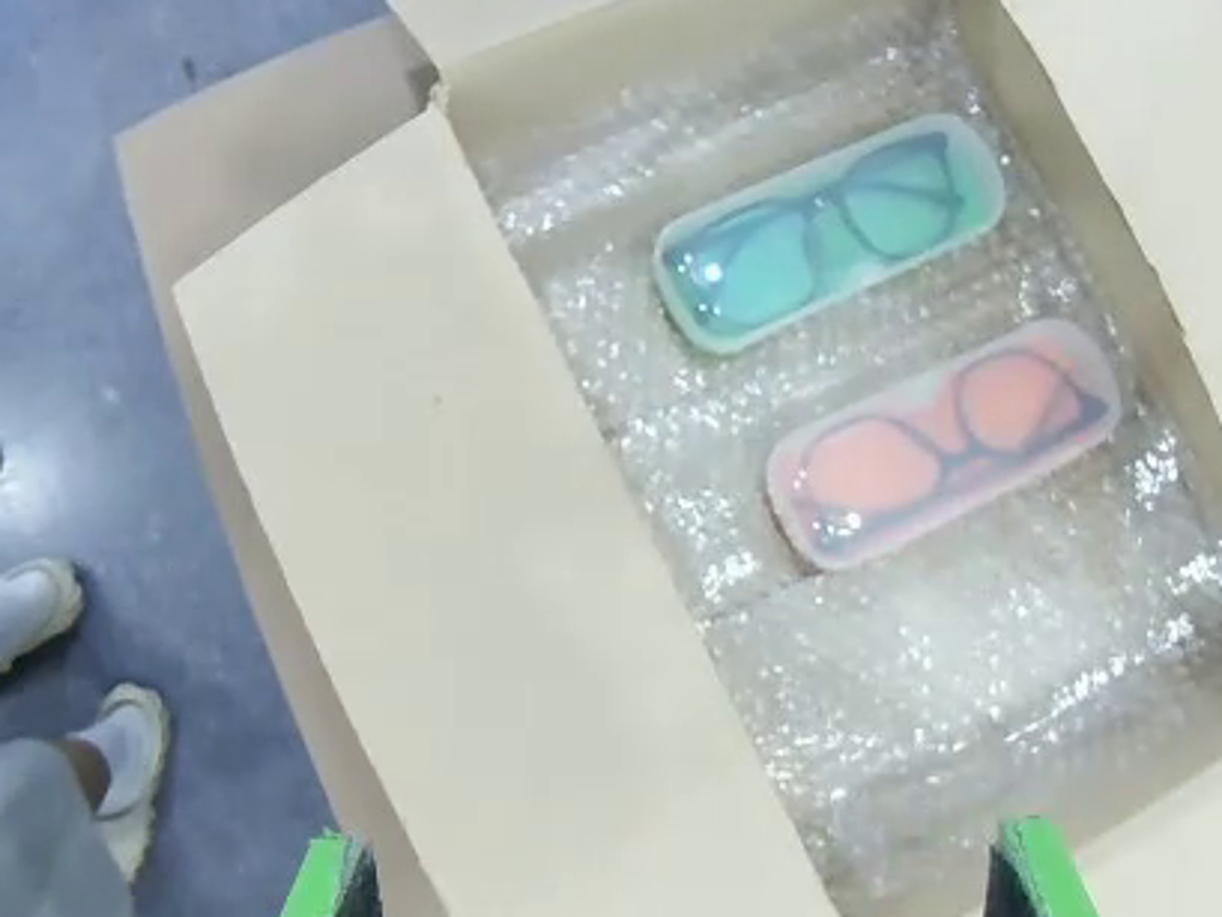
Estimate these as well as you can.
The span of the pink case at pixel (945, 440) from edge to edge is 6.4 centimeters.
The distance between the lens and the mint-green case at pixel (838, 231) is 45.7 centimeters.
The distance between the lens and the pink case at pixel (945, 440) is 47.0 centimeters.
